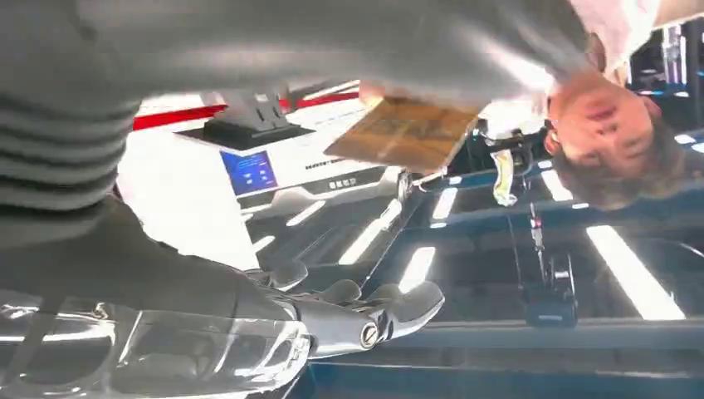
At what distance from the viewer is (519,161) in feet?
6.530

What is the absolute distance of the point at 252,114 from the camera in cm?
130.7

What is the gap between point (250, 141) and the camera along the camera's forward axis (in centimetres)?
126.2

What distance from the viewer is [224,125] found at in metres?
1.329
